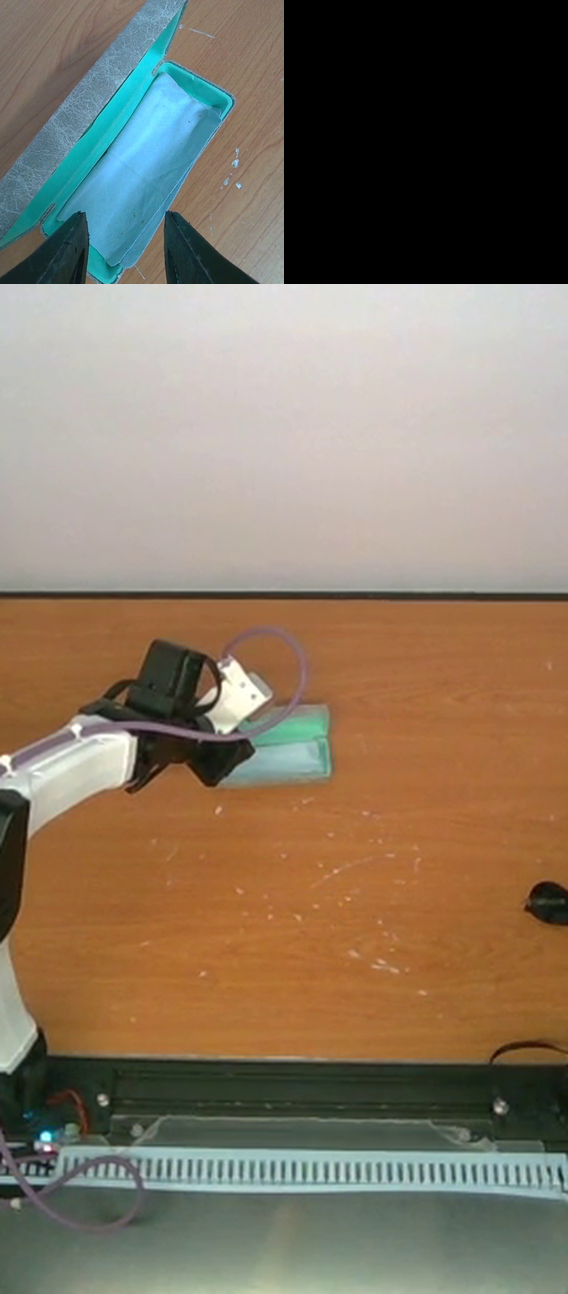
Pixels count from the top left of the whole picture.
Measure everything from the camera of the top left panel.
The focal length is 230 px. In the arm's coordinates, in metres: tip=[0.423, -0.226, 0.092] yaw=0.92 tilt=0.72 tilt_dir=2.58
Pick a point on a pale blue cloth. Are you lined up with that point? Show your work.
Pale blue cloth: at (148, 178)
Spot straight below the gripper: (133, 221)
Offset right in the picture ≈ 0.011 m
Offset up in the picture ≈ 0.031 m
Picture right, in the arm's axes = (cos(yaw), sin(yaw)) = (cos(0.92), sin(0.92)) = (0.606, 0.796)
Picture up, in the arm's axes = (-sin(yaw), cos(yaw)) = (-0.796, 0.606)
Move = offset right × picture right + offset up × picture up = 0.011 × (0.606, 0.796) + 0.031 × (-0.796, 0.606) = (-0.018, 0.028) m
Goal = tip + move = (0.423, -0.226) + (-0.018, 0.028) = (0.405, -0.198) m
Length of the move = √((-0.018)² + 0.028²) = 0.033 m
Lined up (within 0.02 m)? 0.033 ≥ 0.02, so no
